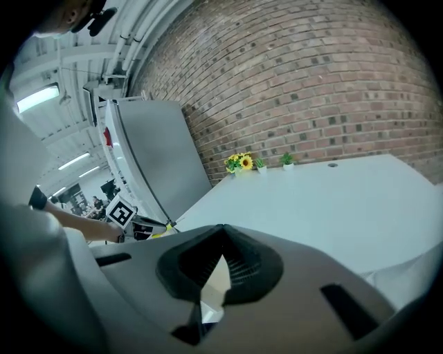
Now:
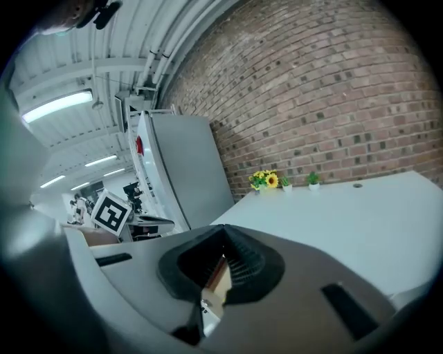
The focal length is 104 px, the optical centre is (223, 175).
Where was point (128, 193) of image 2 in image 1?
[106, 192]
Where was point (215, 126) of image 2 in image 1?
[187, 111]
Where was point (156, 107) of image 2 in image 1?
[126, 95]
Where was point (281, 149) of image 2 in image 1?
[255, 131]
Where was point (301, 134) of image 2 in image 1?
[275, 115]
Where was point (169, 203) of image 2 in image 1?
[145, 197]
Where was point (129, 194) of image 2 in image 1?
[107, 193]
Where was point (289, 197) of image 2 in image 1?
[265, 179]
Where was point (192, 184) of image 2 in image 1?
[165, 173]
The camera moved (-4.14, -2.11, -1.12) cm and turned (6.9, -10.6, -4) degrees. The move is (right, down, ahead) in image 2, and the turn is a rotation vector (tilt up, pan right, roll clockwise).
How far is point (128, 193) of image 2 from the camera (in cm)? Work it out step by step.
In image 1: (106, 192)
Lens distortion: too large to triangulate
Depth by eye ≈ 413.0 cm
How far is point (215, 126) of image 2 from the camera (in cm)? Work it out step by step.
In image 1: (187, 111)
Lens distortion: too large to triangulate
Depth by eye ≈ 92.1 cm
